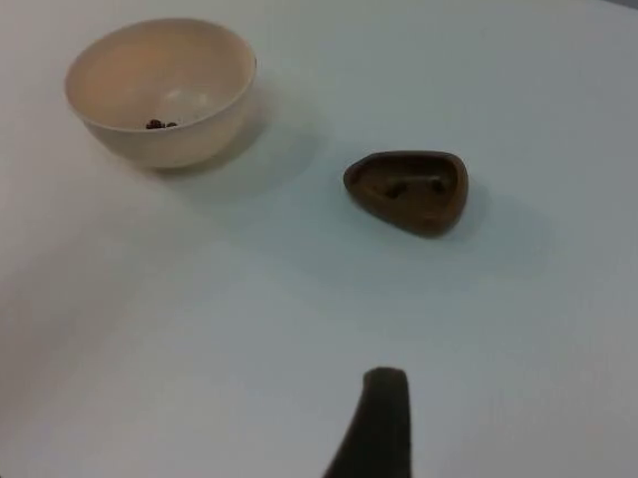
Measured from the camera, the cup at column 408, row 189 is 53.4 centimetres away.
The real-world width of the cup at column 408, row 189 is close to 9.0 centimetres.
